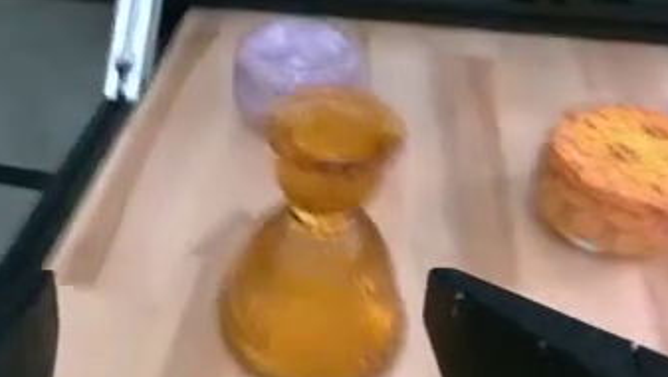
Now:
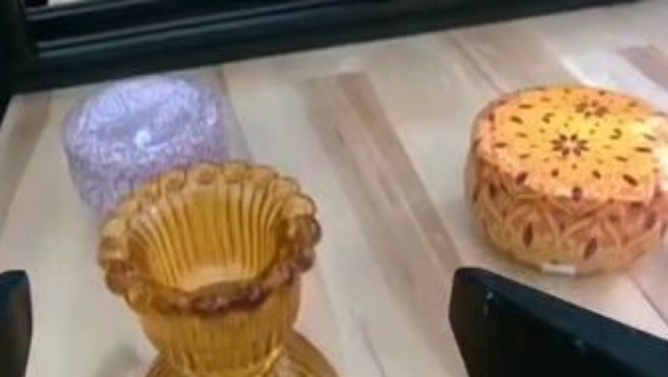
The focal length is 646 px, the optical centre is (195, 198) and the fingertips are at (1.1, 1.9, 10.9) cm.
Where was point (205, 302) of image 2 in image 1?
[324, 163]
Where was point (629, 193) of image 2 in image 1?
[657, 202]
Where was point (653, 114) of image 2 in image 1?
out of view
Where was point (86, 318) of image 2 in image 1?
[217, 184]
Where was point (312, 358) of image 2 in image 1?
[375, 241]
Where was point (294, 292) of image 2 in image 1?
[375, 180]
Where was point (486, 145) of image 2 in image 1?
[559, 139]
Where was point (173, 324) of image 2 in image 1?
[299, 175]
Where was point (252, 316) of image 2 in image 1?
[346, 182]
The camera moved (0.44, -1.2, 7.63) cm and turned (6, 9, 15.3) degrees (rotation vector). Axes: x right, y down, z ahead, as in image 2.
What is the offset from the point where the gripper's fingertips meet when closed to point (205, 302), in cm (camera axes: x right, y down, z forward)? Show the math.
Match in image 1: (324, 163)
Lens distortion: small
Corrected for the turn = (324, 163) rotated by (-6, -9, -15.3) degrees = (217, 211)
Shift in y = 211 - 302 = -91 px
Pixels from centre = 211 - 198 = 13 px
Depth = (focal length × move down - pixels from centre × move ahead) / shift = (646 × (-1.2) - 13 × 7.63) / (-91) = (-775.2 - 99.19) / (-91) = -874.39 / (-91) = 9.6 cm
Right of the camera = (x - centre x) × depth / focal length = (205 - 195) × 9.6 / 646 = 0.1 cm
Down from the camera = (y - centre y) × depth / focal length = (302 - 198) × 9.6 / 646 = 1.5 cm
From the fingertips = (right, down, depth) - fingertips = (0.1, 1.5, 9.6) - (1.1, 1.9, 10.9) = (-1.0, -0.4, -1.3) cm
Between the fingers? yes
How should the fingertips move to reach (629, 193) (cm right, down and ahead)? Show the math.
Match in image 1: (657, 202)
Lens distortion: small
Corrected for the turn = (657, 202) rotated by (-6, -9, -15.3) degrees = (513, 167)
Shift in x = 513 - 629 = -116 px
Pixels from centre = 513 - 195 = 318 px
Depth = (focal length × move right - pixels from centre × move ahead) / shift = (646 × 0.44 - 318 × 7.63) / (-116) = (284.24 - 2426.34) / (-116) = -2142.1 / (-116) = 18.5 cm
Right of the camera ≈ 12.6 cm
Down from the camera ≈ -0.1 cm
From the fingertips = (right, down, depth) - fingertips = (12.6, -0.1, 18.5) - (1.1, 1.9, 10.9) = (11.5, -2.0, 7.6) cm
Between the fingers? no
